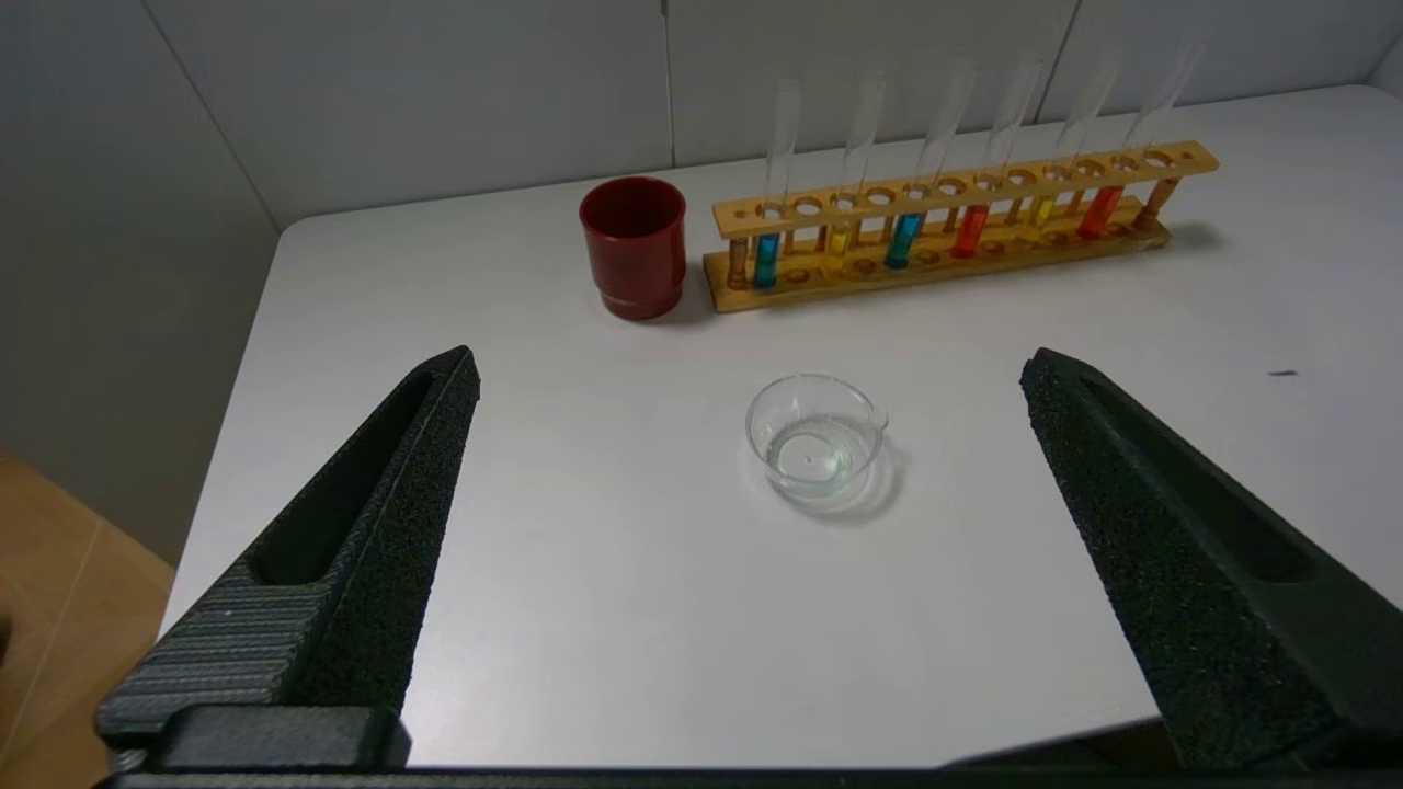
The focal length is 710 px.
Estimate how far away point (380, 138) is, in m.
0.656
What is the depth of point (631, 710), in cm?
39.1
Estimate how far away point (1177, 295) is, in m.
0.578
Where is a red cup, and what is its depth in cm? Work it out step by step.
Location: (630, 206)
Endpoints: (625, 178), (656, 316)
Size in the image = √((656 - 625)² + (316 - 178)²) = 141 px
Physical size ≈ 11.1 cm
Distance from the camera = focal length × physical size / size in the image = 710 × 11.1 / 141 = 55.9 cm
